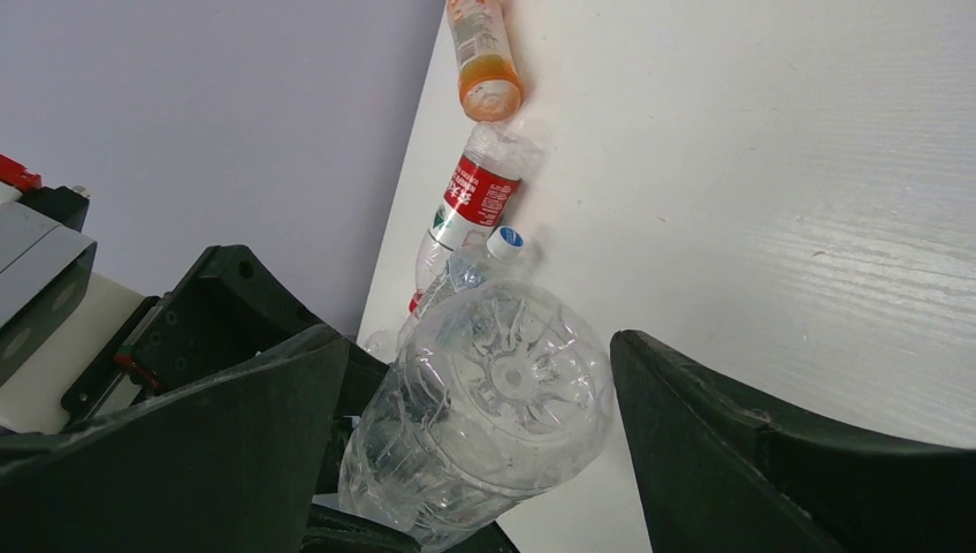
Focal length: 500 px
With a gradient filter shading the lower part of the frame, which of the white cap at x=506, y=242 or the bottle at x=486, y=423 receives heavier shading? -> The bottle.
If you ran a tape measure from the lens to each object, which of the bottle at x=486, y=423 or the white cap at x=506, y=242 would give the smaller reading? -> The bottle.
